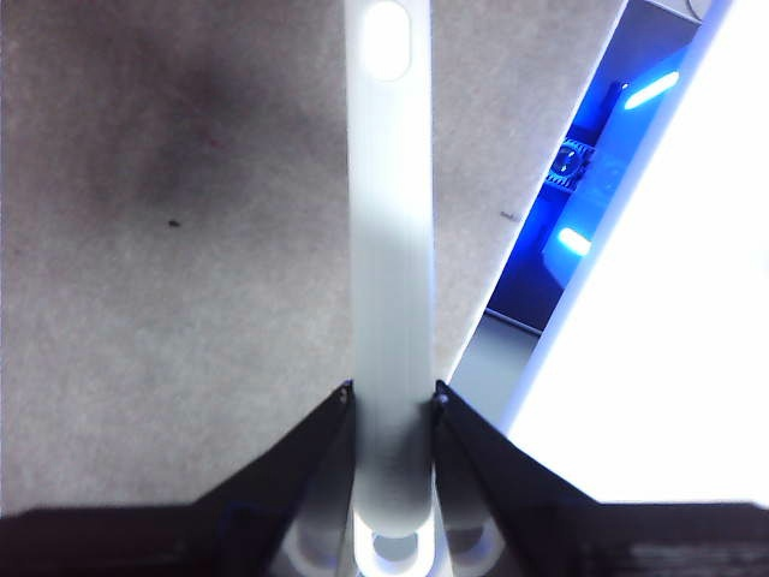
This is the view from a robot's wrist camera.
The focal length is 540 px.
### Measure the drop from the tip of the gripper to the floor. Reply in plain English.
I'd estimate 134 mm.

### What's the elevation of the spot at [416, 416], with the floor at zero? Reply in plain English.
Its height is 150 mm.

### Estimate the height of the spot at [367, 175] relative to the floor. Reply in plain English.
It's 143 mm up.

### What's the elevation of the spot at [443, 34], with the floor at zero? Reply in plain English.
It's 0 mm up.

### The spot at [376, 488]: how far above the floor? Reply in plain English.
It's 153 mm up.

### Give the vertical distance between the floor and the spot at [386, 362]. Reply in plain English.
Its height is 149 mm.

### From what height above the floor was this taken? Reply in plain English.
The camera is at 257 mm.

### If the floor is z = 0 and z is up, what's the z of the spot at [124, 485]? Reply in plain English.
It's 0 mm up.

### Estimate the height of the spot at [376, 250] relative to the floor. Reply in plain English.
It's 146 mm up.

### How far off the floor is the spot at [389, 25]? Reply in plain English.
Its height is 140 mm.

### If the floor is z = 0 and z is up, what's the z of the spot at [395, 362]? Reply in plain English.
Its height is 149 mm.

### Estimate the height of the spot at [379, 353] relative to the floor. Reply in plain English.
Its height is 149 mm.

